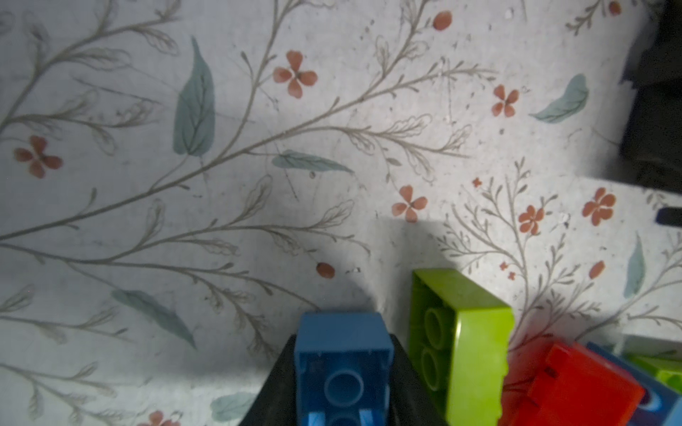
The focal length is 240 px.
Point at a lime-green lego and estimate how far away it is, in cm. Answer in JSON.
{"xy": [460, 320], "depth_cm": 7.1}
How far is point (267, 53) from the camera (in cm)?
8.2
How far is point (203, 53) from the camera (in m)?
0.079
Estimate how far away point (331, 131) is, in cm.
8.9
